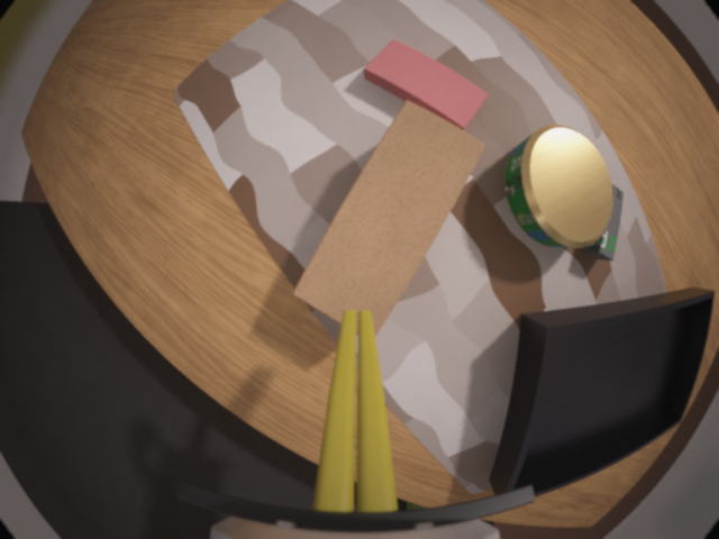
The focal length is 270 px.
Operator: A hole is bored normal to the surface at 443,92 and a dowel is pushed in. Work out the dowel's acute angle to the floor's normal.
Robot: 0 degrees
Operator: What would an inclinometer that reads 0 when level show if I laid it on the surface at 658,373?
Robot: 0 degrees
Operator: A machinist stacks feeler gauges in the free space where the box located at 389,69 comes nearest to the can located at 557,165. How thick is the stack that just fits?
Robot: 37 millimetres
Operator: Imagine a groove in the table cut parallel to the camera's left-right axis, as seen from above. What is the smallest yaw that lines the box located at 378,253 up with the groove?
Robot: 60 degrees
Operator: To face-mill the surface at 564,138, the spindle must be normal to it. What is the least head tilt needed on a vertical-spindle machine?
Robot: 0 degrees
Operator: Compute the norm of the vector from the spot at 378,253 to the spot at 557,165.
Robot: 129 millimetres
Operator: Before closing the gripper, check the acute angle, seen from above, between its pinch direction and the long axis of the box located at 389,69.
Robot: 35 degrees
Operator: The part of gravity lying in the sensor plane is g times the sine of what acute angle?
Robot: 7 degrees
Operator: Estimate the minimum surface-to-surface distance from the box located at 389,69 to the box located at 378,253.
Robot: 17 millimetres
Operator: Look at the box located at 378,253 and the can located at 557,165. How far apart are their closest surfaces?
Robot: 29 millimetres
